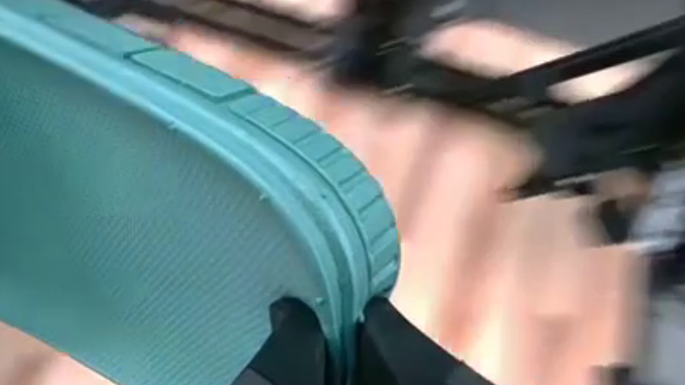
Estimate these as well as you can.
Of the two, the spot at x=454, y=238 and the spot at x=410, y=355, which is closest to the camera? Use a full sentence. Answer: Between the spot at x=454, y=238 and the spot at x=410, y=355, the one that comes first in depth is the spot at x=410, y=355.
What's the distance to the spot at x=663, y=204 from the camera position? Use a full sentence. Answer: The spot at x=663, y=204 appears at a camera distance of 63.6 centimeters.
Out of the spot at x=396, y=211 and the spot at x=389, y=337, which one is the farther away? Use a full sentence. Answer: Of the spot at x=396, y=211 and the spot at x=389, y=337, the more remote from the camera is the spot at x=396, y=211.
